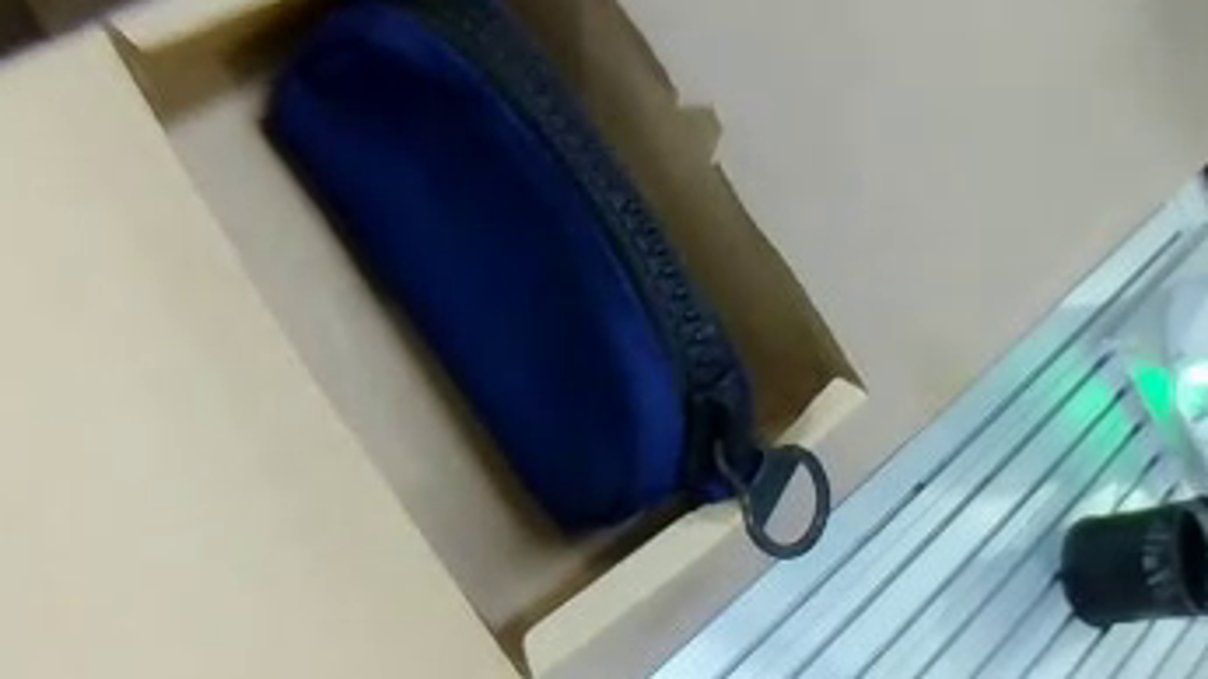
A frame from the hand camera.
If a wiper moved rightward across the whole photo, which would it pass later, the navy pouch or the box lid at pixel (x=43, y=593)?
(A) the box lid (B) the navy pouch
B

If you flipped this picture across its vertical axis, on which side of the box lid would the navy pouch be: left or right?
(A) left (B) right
A

